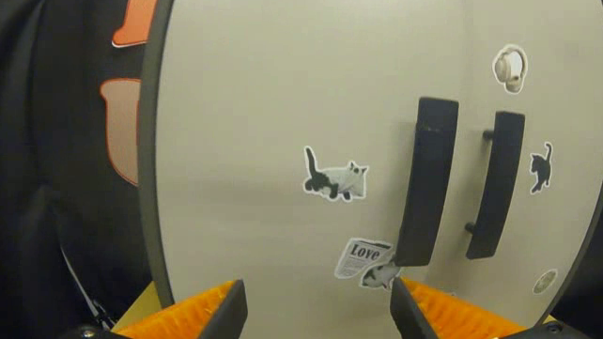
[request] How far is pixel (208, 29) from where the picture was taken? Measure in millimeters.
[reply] 203 millimeters
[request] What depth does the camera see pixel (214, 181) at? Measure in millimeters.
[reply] 230 millimeters
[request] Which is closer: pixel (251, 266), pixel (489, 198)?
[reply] pixel (489, 198)
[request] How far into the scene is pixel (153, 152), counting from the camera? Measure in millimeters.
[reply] 224 millimeters
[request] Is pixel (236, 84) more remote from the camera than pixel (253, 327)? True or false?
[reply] false
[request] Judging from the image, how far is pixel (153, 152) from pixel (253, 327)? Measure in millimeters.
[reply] 215 millimeters
